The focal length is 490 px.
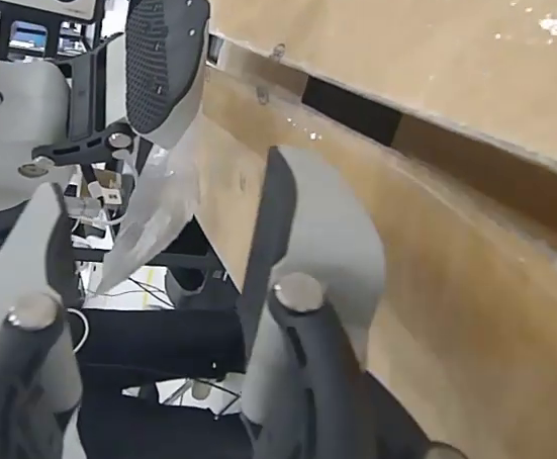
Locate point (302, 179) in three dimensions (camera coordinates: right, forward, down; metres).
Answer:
(0.004, 0.102, -0.008)

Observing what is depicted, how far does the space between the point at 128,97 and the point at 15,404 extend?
4.87 inches

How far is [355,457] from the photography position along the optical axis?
0.228 ft

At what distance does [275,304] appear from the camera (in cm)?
8.0

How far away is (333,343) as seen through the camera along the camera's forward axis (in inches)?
3.07

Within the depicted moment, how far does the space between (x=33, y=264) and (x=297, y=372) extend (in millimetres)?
51

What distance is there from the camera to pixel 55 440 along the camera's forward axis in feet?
0.258

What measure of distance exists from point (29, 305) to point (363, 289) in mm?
58

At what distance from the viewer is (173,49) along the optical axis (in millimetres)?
154

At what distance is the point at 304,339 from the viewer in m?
0.077

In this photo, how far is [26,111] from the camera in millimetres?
175

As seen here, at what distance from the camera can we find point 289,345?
77 millimetres

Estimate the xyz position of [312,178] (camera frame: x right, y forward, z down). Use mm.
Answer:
(6, 103, -8)

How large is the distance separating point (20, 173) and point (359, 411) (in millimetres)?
173

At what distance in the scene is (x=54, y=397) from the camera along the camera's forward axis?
0.077m

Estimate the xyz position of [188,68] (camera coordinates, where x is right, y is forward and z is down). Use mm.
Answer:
(-29, 151, -48)
